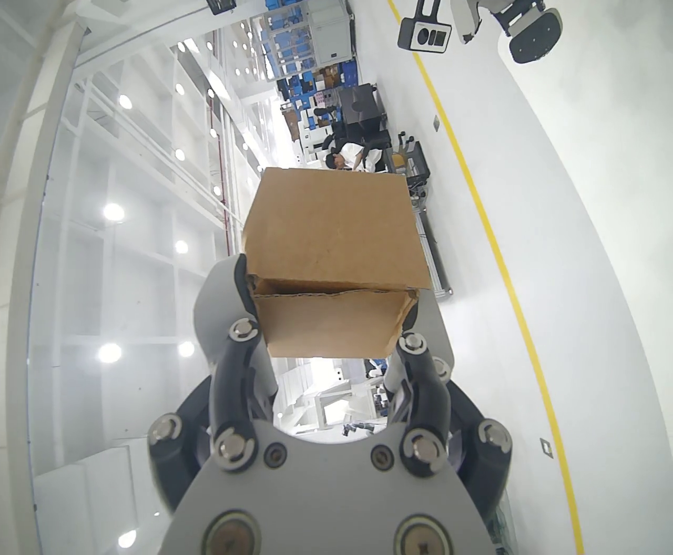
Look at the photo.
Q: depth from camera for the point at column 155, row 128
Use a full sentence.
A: Measured from the camera, the point at column 155, row 128 is 21.1 feet away.
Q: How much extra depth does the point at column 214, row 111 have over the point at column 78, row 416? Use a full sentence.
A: The distance from the camera to the point at column 214, row 111 exceeds that to the point at column 78, row 416 by 9.6 feet.
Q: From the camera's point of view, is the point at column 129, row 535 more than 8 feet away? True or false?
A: True.
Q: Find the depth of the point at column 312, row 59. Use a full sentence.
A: Looking through the camera, the point at column 312, row 59 is about 18.1 feet away.
